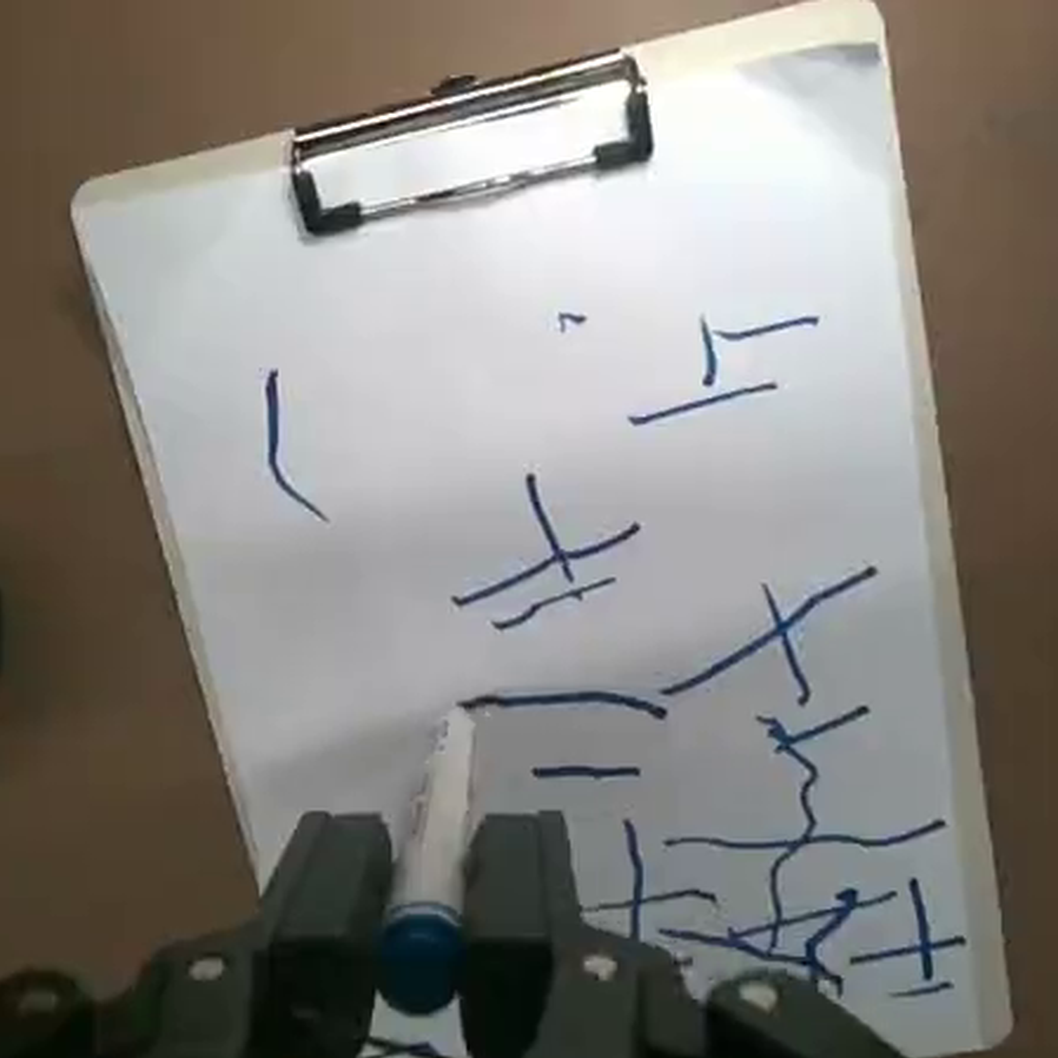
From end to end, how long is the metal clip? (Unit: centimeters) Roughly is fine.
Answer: approximately 10 centimetres
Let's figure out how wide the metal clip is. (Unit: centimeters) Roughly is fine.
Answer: approximately 3 centimetres
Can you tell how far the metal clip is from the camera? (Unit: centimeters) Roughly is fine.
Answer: approximately 24 centimetres
